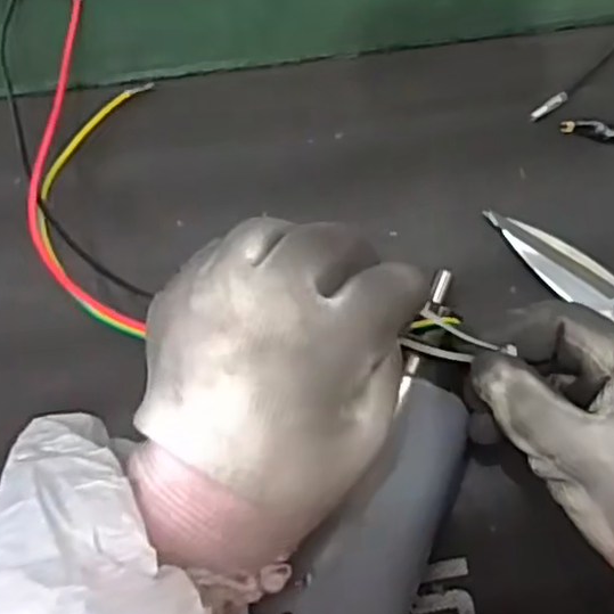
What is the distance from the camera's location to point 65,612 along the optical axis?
0.698 ft

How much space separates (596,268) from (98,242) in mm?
260

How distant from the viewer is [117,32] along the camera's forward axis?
1.410ft

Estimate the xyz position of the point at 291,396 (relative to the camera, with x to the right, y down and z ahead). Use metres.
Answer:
(-0.003, 0.024, 0.220)

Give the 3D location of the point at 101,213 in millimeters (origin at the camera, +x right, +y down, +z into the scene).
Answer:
(-106, -52, 407)

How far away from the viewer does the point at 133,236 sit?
404 mm

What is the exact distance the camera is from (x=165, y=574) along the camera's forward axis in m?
0.228

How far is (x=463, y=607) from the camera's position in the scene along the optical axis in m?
0.349

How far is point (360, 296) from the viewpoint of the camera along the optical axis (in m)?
0.229

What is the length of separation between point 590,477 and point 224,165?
0.829 feet

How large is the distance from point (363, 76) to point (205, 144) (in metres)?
0.098

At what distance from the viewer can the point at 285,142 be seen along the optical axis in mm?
410

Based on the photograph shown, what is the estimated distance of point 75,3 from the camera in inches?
17.26

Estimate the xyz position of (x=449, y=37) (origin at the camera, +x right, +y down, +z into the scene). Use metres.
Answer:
(0.084, -0.160, 0.406)

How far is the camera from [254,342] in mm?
222

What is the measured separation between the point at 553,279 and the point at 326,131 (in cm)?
15.0
